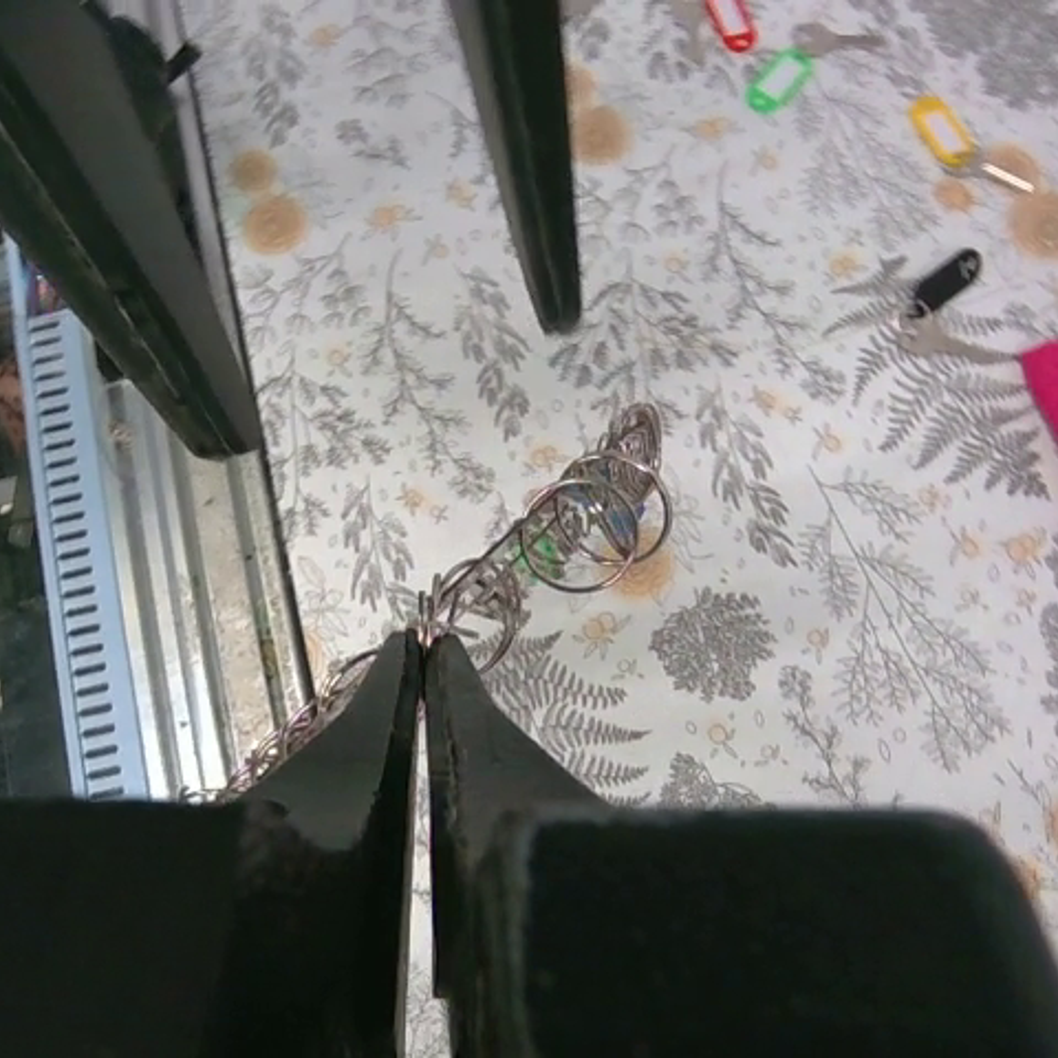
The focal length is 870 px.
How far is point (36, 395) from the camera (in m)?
0.499
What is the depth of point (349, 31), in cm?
54.6
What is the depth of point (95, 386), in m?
0.499
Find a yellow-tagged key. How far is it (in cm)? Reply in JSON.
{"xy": [944, 133], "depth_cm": 50.5}
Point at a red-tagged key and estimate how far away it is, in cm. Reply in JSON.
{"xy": [735, 38], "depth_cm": 52.8}
